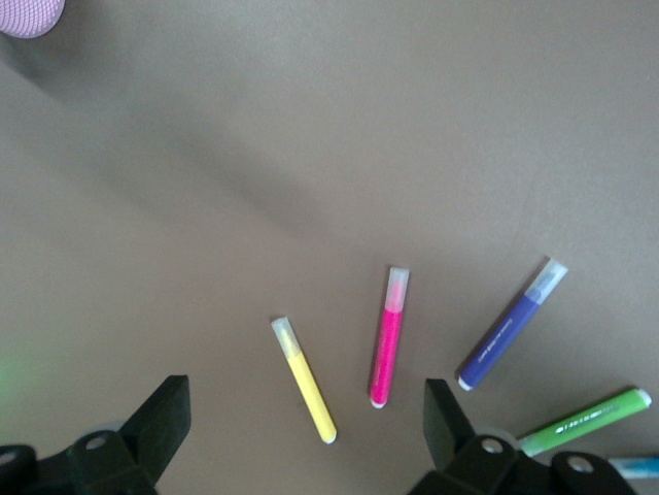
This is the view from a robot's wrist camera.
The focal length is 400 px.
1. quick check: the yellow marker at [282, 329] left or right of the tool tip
Going by the photo, left.
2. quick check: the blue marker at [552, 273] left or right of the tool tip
Going by the photo, right.
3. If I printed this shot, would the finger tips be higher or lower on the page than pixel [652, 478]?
The finger tips are higher in the shot.
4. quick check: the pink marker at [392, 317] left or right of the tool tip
Going by the photo, right.
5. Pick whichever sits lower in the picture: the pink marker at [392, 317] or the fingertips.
In the picture, the fingertips appear lower than the pink marker at [392, 317].
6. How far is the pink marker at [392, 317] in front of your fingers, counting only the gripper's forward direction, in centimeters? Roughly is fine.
Something like 17 centimeters.
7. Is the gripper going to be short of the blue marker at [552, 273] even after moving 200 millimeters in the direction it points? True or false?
false
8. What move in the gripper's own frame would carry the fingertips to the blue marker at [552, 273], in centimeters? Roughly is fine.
Shift 18 centimeters right, 3 centimeters up and 15 centimeters forward.
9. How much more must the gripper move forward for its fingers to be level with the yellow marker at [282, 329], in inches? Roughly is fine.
About 7 inches.
